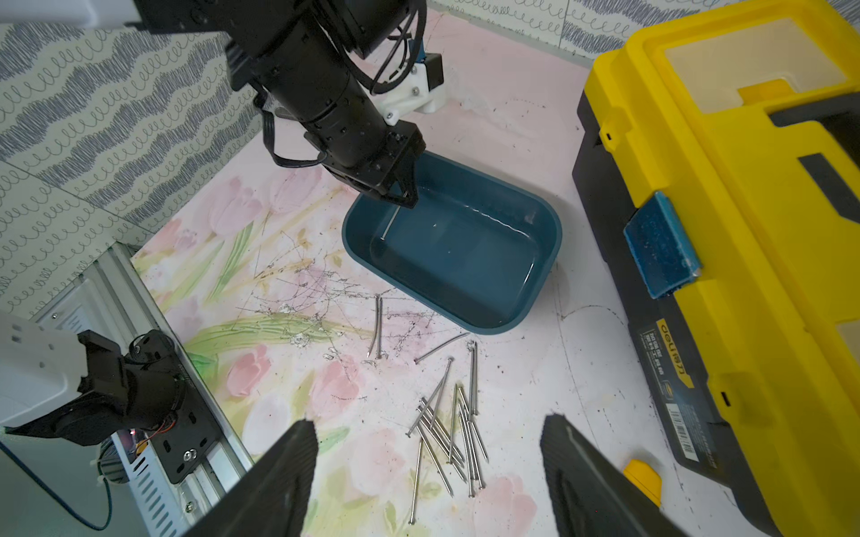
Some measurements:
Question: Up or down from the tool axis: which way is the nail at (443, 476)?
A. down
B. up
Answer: A

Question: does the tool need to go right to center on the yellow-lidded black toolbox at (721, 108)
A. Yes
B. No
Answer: A

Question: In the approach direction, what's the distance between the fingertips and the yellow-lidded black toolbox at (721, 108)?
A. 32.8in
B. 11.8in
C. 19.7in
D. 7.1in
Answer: D

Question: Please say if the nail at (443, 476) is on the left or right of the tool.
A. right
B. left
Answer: A

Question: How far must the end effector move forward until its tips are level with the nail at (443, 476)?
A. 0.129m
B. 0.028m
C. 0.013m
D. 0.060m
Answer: A

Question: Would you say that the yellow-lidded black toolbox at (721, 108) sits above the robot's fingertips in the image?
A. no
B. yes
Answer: B

